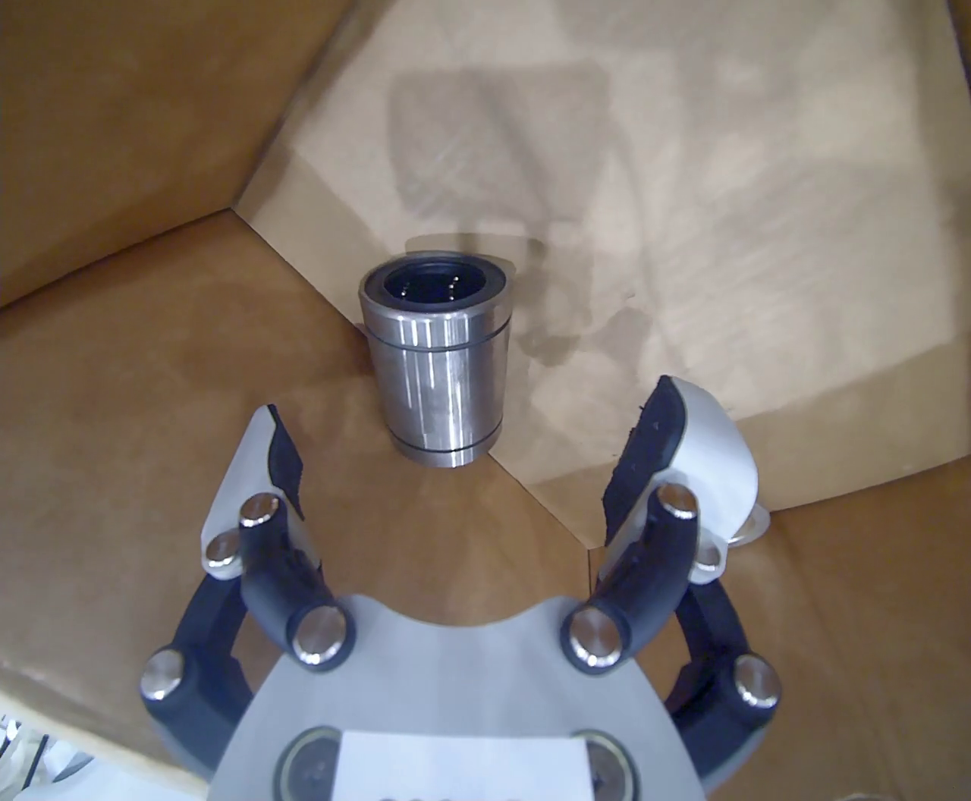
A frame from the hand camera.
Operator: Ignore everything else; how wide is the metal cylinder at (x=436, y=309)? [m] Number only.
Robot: 0.05
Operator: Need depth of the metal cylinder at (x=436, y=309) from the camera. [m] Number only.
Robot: 0.11
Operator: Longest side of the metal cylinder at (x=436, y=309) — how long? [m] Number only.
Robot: 0.08
